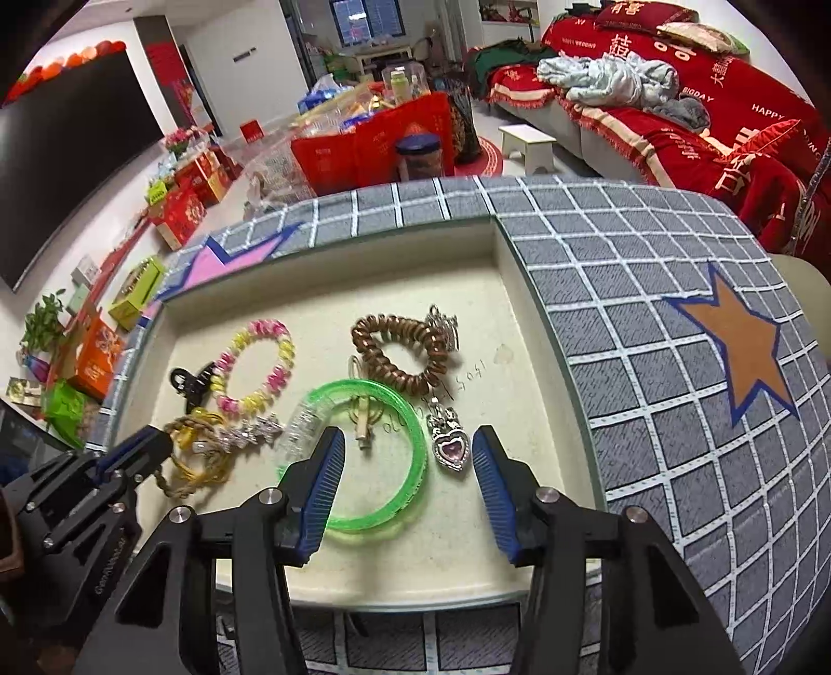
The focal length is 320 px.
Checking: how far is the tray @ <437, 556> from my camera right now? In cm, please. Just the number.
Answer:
12.1
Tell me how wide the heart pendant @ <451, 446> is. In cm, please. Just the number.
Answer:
1.5
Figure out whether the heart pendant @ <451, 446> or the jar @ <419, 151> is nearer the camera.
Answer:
heart pendant
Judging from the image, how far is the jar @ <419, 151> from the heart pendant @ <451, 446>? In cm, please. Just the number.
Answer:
55.8
